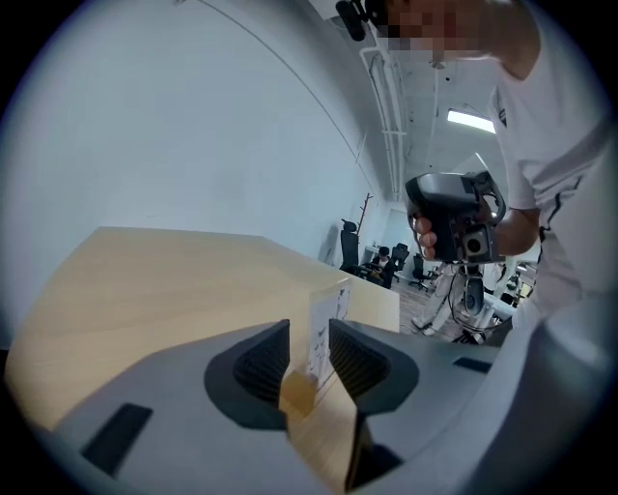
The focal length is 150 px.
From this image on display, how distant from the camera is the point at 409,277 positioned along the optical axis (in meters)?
3.953

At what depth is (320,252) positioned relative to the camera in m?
1.953

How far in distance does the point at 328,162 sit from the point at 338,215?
2.534 feet

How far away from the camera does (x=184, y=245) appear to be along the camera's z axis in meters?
0.464

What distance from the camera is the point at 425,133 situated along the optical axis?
6.878ft

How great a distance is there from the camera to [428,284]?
12.148 feet

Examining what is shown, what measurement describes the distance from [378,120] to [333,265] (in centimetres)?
290.8

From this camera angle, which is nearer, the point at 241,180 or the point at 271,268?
the point at 271,268

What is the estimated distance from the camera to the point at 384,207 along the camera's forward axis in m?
4.502

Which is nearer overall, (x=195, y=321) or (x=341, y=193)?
(x=195, y=321)

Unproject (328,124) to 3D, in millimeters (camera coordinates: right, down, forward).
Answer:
(202, -1287, 1232)

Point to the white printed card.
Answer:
(326,333)

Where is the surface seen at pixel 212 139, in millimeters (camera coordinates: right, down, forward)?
(-512, -581, 585)

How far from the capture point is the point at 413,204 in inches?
4.98

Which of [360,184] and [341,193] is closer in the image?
[341,193]

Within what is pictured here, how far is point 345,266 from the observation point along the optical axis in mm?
1781

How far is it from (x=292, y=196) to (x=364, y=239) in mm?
2932

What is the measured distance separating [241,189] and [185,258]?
621 millimetres

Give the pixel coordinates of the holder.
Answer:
[299, 394]
